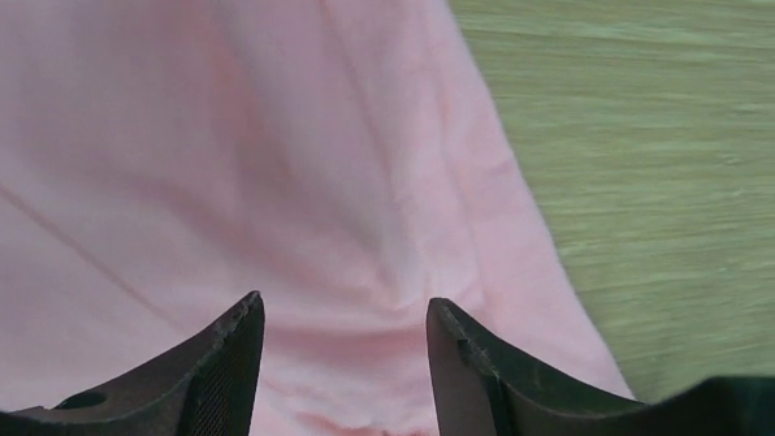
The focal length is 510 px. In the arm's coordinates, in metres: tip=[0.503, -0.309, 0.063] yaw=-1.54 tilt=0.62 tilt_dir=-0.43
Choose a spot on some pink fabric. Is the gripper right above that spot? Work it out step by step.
Pink fabric: pixel (193, 120)
Where the gripper would land: (316, 262)
Error right in the image ≈ -0.038 m
Error up in the image ≈ 0.051 m
Image right, in the arm's axes = (cos(yaw), sin(yaw)) = (cos(-1.54), sin(-1.54)) = (0.031, -1.000)
Image up, in the arm's axes = (-sin(yaw), cos(yaw)) = (1.000, 0.031)
Move = error right × image right + error up × image up = -0.038 × (0.031, -1.000) + 0.051 × (1.000, 0.031) = (0.050, 0.040) m
New position = tip + move = (0.503, -0.309) + (0.050, 0.040) = (0.553, -0.269) m
Distance to move = √(0.050² + 0.040²) = 0.064 m
Lined up (within 0.02 m)? 0.064 ≥ 0.02, so no
